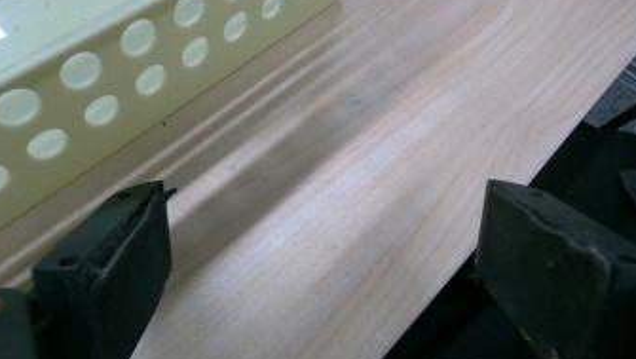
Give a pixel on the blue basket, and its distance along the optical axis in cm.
This photo doesn't show any blue basket.

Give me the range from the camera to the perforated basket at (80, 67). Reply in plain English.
The perforated basket at (80, 67) is at a depth of 8.6 centimeters.

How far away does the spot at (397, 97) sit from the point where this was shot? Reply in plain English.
The camera sees the spot at (397, 97) at a depth of 14.6 centimeters.

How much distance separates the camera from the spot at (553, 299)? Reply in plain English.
The depth of the spot at (553, 299) is 7.3 centimeters.

